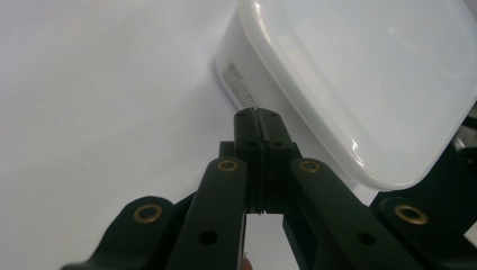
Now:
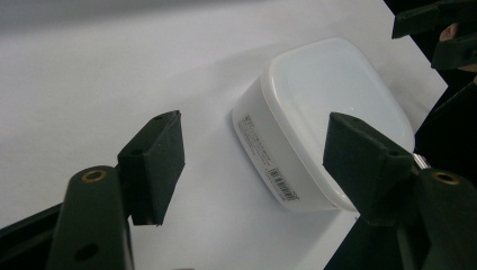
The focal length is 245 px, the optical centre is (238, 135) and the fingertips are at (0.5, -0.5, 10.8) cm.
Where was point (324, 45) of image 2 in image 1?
out of view
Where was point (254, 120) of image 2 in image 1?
[240, 69]
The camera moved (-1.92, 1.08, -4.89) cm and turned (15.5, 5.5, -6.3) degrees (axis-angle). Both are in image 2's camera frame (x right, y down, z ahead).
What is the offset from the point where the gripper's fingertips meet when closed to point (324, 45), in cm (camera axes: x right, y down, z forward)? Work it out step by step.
Same point in image 1: out of view, so can't triangulate
Depth ≈ 18.6 cm
Right of the camera = (x - centre x) × depth / focal length = (324 - 238) × 18.6 / 245 = 6.5 cm
Down from the camera = (y - centre y) × depth / focal length = (45 - 135) × 18.6 / 245 = -6.8 cm
Offset = (right, down, depth) - fingertips = (6.5, -6.8, 18.6) - (0.5, -0.5, 10.8) = (6.0, -6.3, 7.8) cm
Between the fingers? no
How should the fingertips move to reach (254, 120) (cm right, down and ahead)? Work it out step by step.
Same point in image 1: (240, 69)
Lens distortion: small
With the camera's turn undone = (240, 69) rotated by (-15.5, -5.5, 6.3) degrees = (220, 136)
Parallax in x = 220 - 254 = -34 px
Pixels from centre = 220 - 238 = -18 px
Depth = (focal length × move right - pixels from centre × move ahead) / parallax = (245 × (-1.92) - (-18) × (-4.89)) / (-34) = (-470.4 - 88.02) / (-34) = -558.42 / (-34) = 16.4 cm
Right of the camera = (x - centre x) × depth / focal length = (254 - 238) × 16.4 / 245 = 1.1 cm
Down from the camera = (y - centre y) × depth / focal length = (120 - 135) × 16.4 / 245 = -1.0 cm
Offset = (right, down, depth) - fingertips = (1.1, -1.0, 16.4) - (0.5, -0.5, 10.8) = (0.6, -0.5, 5.6) cm
Between the fingers? no
